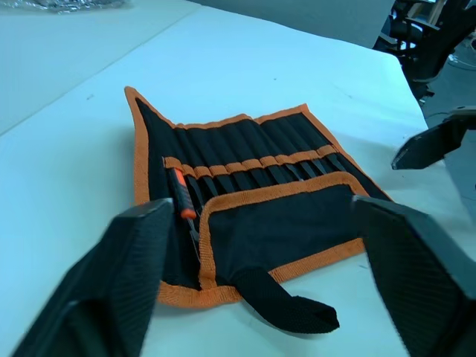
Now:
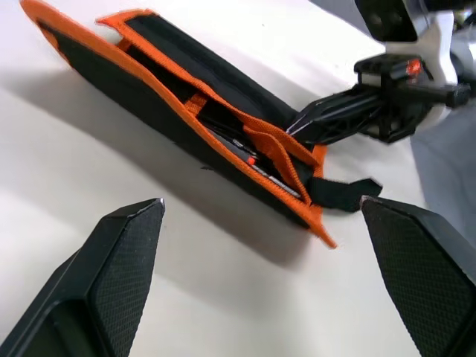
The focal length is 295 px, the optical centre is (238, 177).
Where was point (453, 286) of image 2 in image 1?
on the gripper
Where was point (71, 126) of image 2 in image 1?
hidden
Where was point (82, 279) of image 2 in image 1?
on the gripper
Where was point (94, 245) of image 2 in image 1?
on the gripper
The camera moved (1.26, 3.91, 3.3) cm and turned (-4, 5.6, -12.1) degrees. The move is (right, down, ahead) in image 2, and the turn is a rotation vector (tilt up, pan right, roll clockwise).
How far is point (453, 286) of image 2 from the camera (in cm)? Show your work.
Same point in image 1: it moves with the camera, so can't triangulate
Estimated depth ~ 6.0 cm
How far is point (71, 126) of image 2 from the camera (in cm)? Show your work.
Same point in image 1: hidden, so can't triangulate
Estimated depth ~ 14.5 cm
